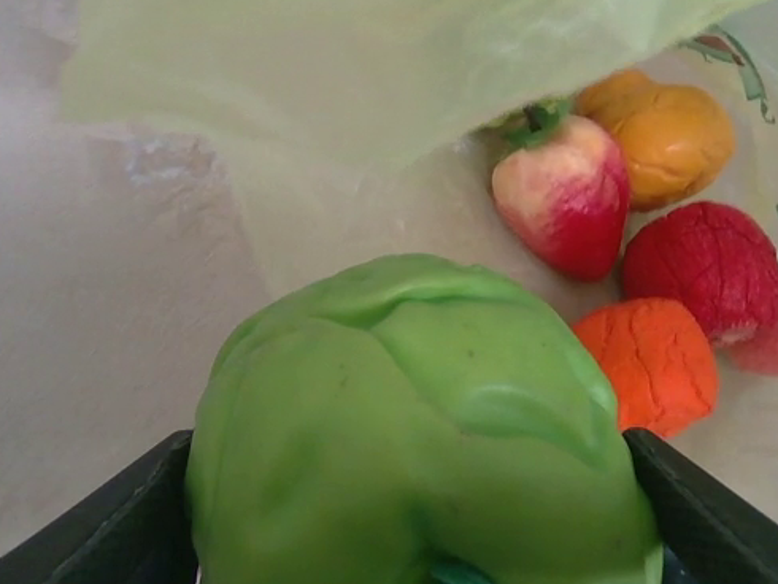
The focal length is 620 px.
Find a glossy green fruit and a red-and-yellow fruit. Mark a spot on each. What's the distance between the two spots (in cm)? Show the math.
Glossy green fruit: pixel (416, 451), depth ≈ 6.6 cm
Red-and-yellow fruit: pixel (564, 194), depth ≈ 25.0 cm
Offset across the image ≈ 7.8 cm
Depth offset = 25.0 − 6.6 = 18.4 cm
Distance = √(offset across the image² + depth offset²) = √(7.8² + 18.4²) = 20.0 cm
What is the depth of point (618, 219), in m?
0.265
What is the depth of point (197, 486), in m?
0.075
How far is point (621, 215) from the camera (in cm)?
26.7
